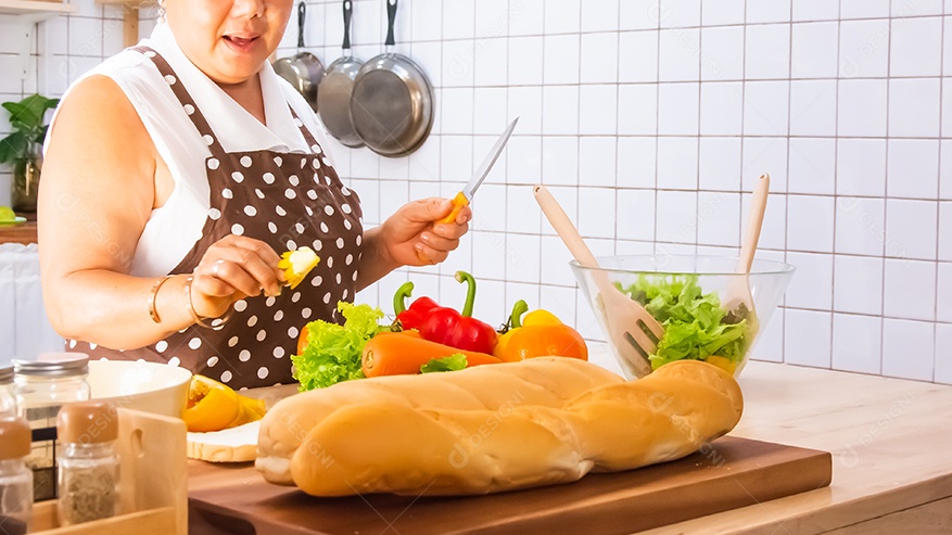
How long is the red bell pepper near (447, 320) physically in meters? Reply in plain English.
I'd say 0.12 m.
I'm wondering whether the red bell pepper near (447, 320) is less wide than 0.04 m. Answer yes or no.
No.
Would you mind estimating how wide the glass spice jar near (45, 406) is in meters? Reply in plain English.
About 0.06 m, judging by the image.
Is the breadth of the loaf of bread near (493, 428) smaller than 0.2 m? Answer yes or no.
Yes.
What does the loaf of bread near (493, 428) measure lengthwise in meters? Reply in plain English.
That's around 0.42 m.
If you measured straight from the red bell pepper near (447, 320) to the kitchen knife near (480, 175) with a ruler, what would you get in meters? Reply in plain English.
It comes to 0.21 m.
